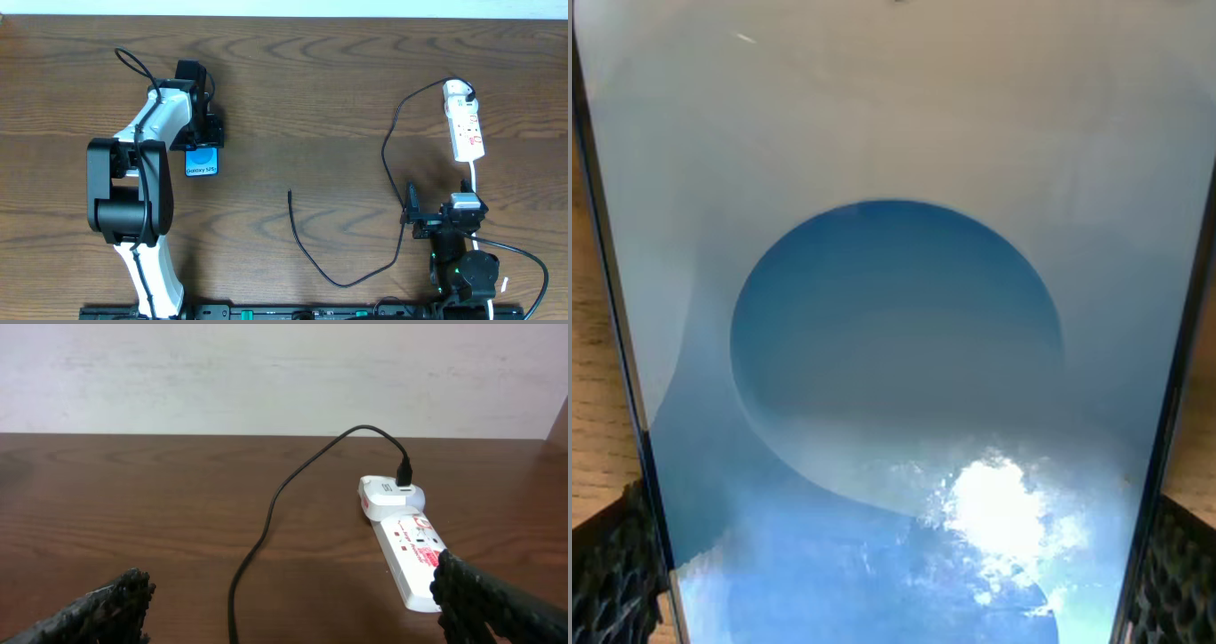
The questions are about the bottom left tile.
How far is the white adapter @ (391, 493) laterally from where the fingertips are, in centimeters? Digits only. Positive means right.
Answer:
12.7
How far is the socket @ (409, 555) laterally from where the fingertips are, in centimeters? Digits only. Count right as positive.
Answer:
13.1
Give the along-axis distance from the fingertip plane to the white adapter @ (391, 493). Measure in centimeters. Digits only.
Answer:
23.0
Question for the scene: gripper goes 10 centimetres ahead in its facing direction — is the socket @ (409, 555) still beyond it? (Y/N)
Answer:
Y
